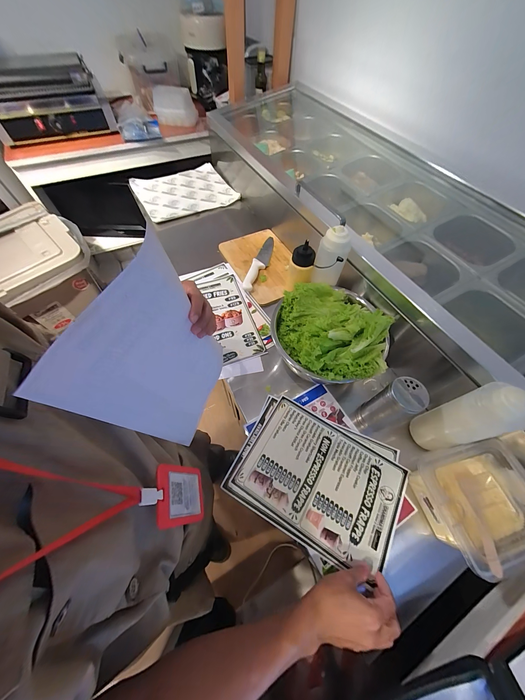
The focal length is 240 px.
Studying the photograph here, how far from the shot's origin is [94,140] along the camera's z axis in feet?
3.484

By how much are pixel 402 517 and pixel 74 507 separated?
51.1 centimetres

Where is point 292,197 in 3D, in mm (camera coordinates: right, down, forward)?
(87, -433, 678)

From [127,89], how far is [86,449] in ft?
5.798

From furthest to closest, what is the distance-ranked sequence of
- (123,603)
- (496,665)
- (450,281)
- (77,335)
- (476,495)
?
(450,281) > (476,495) > (496,665) > (123,603) > (77,335)

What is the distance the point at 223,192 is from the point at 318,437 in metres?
1.005

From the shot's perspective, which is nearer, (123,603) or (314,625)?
(123,603)

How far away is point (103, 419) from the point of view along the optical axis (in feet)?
0.836

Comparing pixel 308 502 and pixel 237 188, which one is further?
pixel 237 188

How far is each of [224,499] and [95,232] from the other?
64.57 inches

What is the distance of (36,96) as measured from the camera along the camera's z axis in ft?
2.974

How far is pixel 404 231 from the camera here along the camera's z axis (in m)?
0.621

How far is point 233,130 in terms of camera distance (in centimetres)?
87.0

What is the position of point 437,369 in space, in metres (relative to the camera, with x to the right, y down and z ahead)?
(0.426, 0.048, 0.581)

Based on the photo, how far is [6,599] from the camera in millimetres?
139

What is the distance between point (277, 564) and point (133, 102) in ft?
7.399

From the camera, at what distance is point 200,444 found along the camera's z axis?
0.535 metres

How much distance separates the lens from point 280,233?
851 mm

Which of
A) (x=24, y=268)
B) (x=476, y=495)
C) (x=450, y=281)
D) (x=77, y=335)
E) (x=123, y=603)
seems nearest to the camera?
(x=77, y=335)

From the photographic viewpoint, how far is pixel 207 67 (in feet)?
3.863

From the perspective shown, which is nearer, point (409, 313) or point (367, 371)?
point (367, 371)

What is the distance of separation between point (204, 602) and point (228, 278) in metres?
0.724

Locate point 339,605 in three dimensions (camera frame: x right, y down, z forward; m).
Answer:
(0.107, 0.355, 0.332)
